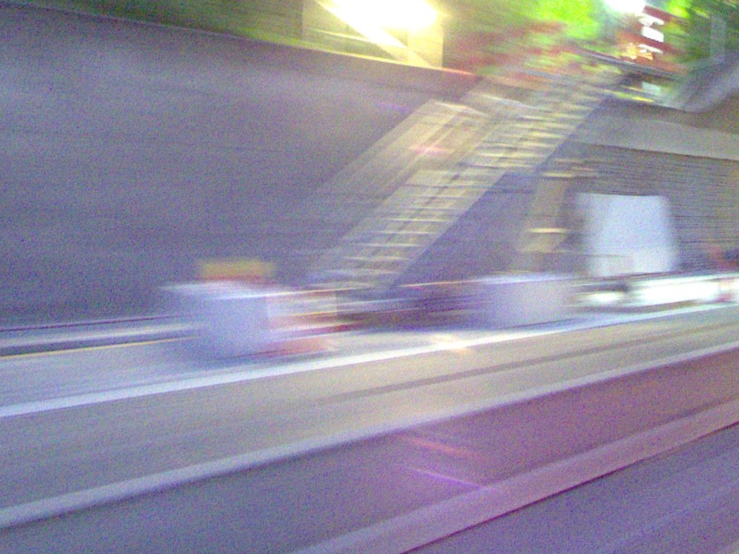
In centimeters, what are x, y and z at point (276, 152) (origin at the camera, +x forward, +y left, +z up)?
(1114, 145, 187)

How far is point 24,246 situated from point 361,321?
4.34 metres

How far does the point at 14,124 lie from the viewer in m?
8.89

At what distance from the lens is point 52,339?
7.97 m

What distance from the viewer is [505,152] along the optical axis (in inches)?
465

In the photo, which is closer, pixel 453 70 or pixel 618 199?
pixel 453 70

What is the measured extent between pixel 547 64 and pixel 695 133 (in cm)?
767

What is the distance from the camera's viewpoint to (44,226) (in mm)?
9208

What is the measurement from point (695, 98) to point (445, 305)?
39.2ft

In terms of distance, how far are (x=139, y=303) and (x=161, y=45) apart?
336 cm

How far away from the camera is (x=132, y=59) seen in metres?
9.43

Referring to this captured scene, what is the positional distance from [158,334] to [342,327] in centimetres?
221

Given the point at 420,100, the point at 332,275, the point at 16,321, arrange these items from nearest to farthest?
the point at 16,321
the point at 332,275
the point at 420,100

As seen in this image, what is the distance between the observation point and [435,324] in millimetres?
9659

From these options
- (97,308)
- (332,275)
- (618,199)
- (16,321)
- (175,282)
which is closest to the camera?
(16,321)

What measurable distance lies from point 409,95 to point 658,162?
869 centimetres

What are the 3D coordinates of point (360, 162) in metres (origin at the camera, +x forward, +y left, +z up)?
(12.13, 0.15, 1.88)

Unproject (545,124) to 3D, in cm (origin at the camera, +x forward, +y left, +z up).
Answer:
(1212, -306, 255)

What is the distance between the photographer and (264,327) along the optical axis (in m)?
7.68

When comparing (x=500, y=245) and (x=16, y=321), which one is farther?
(x=500, y=245)

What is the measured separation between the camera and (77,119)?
30.5 feet

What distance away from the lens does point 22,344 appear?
7762mm

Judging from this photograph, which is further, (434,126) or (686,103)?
(686,103)
